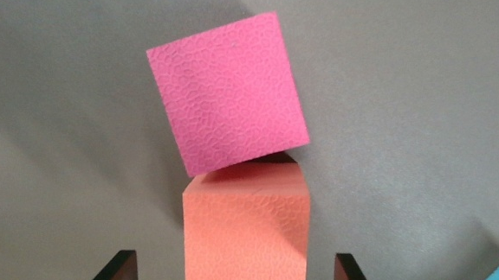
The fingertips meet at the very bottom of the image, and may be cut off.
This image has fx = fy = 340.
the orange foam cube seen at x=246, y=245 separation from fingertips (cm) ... 1.6
